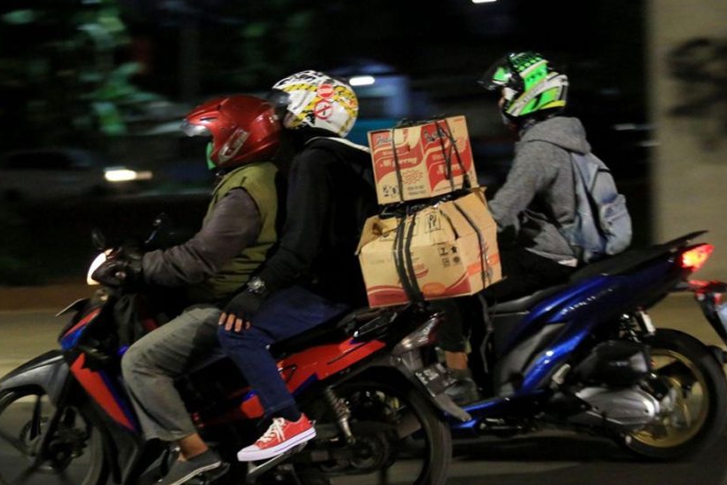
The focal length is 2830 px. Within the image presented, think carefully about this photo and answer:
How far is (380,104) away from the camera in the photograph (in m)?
38.6

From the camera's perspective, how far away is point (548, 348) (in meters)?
12.6

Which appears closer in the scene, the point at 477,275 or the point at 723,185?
the point at 477,275

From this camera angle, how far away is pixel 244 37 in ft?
119

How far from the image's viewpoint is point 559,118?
13103mm

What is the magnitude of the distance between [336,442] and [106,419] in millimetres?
955

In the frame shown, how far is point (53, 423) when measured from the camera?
11724mm

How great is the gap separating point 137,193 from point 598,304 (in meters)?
20.1

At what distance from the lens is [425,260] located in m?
10.7

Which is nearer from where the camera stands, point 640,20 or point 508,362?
point 508,362

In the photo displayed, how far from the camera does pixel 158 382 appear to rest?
11171mm

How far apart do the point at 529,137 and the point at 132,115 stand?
710 inches

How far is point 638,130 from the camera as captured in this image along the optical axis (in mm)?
52319

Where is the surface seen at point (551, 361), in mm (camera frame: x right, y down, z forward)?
(834, 529, 12536)

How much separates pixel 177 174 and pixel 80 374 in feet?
62.3

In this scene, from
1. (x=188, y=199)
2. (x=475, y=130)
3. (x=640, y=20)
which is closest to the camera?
(x=188, y=199)

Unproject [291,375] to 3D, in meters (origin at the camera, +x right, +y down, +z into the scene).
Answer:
(-0.29, 0.53, 11.32)

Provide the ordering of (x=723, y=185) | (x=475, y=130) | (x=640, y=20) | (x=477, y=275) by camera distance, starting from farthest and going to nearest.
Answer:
1. (x=640, y=20)
2. (x=475, y=130)
3. (x=723, y=185)
4. (x=477, y=275)

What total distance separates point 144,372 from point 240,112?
3.64 ft

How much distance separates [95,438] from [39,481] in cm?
41

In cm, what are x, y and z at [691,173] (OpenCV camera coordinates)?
(232, -49, 1997)

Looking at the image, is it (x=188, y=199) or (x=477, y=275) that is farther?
(x=188, y=199)

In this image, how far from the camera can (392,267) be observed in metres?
10.8
